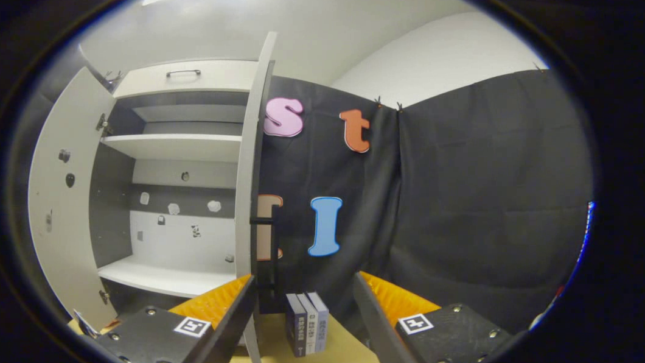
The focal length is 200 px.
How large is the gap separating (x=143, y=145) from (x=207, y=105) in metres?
0.25

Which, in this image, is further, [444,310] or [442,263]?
[442,263]

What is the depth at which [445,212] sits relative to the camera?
28.49 inches

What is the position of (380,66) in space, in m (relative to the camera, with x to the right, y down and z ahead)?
(0.531, -1.155, 1.383)

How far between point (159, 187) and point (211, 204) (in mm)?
229

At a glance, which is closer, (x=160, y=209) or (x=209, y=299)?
(x=209, y=299)

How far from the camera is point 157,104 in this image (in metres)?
0.40

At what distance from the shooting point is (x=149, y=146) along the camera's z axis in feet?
1.26

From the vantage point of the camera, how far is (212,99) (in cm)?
46.0

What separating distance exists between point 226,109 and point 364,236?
0.87m

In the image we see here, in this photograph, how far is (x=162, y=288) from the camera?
0.28 metres

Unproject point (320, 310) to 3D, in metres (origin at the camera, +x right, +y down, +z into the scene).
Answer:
(0.006, 0.404, 0.428)

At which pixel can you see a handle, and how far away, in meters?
(184, 72), 0.371 meters

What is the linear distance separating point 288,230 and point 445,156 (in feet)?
2.67

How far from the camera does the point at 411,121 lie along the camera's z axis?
97.7cm

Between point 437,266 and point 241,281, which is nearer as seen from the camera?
point 241,281

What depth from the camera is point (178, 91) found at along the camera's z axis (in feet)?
1.23

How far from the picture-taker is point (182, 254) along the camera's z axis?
0.54 meters
